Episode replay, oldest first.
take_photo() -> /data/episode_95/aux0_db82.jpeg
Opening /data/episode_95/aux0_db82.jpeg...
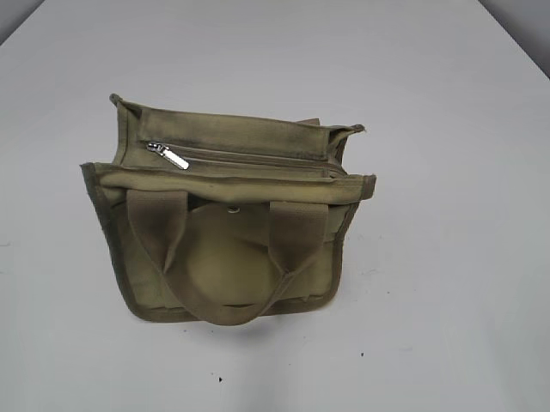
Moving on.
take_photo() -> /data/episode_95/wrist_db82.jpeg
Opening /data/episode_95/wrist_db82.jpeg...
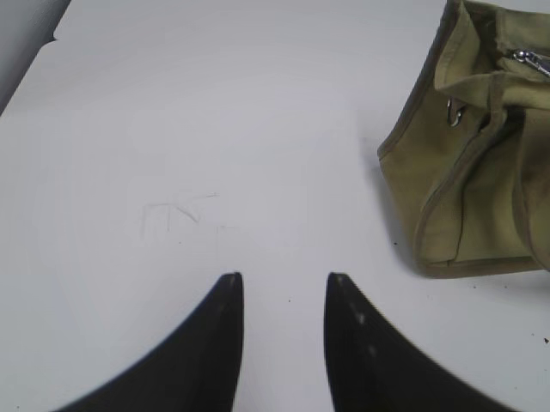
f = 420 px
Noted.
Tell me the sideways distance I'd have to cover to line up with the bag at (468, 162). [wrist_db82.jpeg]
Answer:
Estimate: 0.085 meters right.
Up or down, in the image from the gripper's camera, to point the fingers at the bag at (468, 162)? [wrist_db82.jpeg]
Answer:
Up.
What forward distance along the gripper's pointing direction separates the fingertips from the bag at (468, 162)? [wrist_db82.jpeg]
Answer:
Looks like 0.087 meters.
